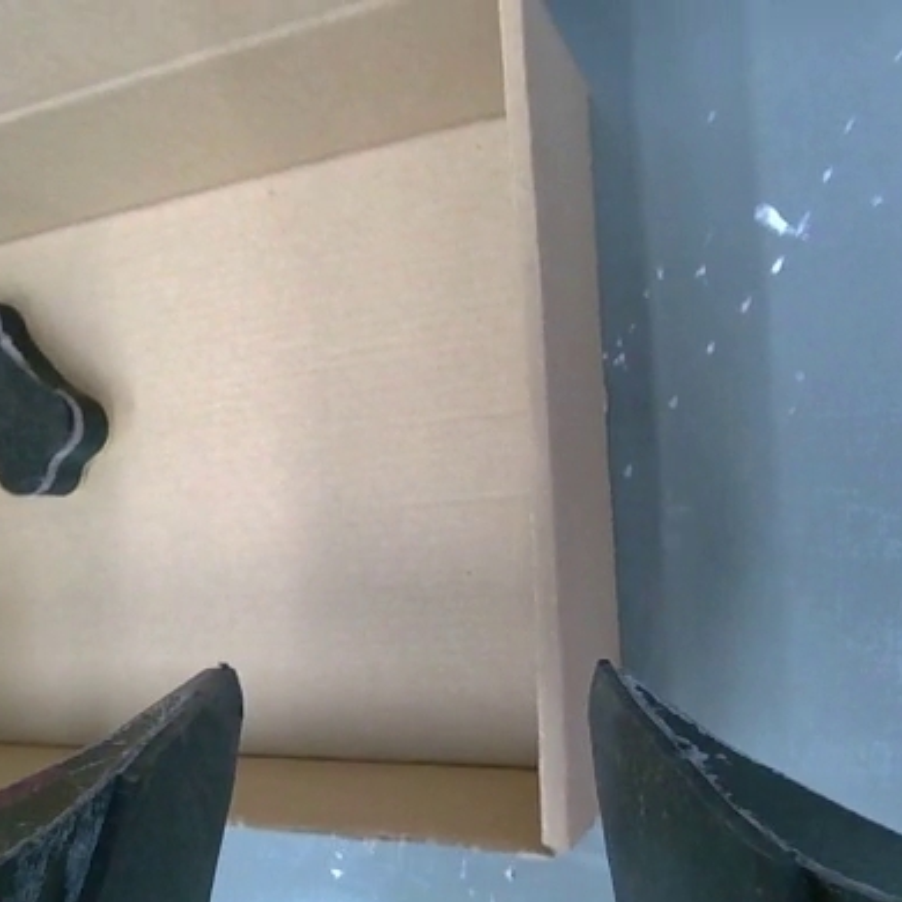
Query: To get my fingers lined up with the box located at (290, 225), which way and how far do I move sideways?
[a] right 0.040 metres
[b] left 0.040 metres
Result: b
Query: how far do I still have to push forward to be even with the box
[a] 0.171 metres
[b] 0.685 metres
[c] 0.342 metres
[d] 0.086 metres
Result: a
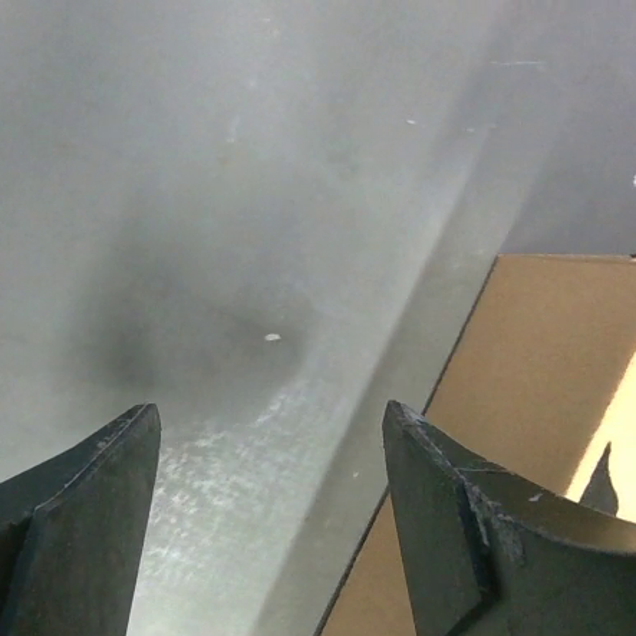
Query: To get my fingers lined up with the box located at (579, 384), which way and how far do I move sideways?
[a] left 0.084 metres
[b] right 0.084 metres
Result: b
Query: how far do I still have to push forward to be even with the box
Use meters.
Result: 0.009 metres
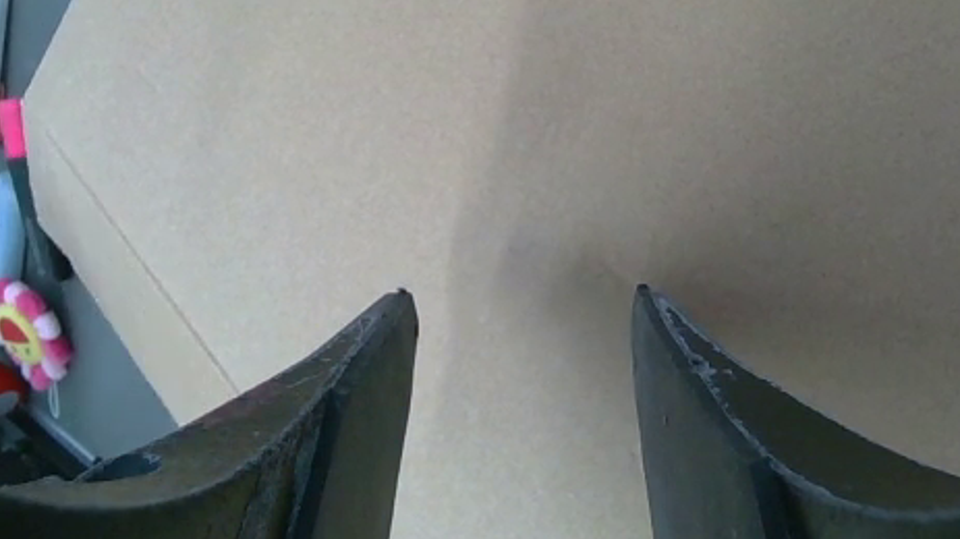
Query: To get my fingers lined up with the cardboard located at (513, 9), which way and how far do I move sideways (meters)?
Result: Left 0.002 metres
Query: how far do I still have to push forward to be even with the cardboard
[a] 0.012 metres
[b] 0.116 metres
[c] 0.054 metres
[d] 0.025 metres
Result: c
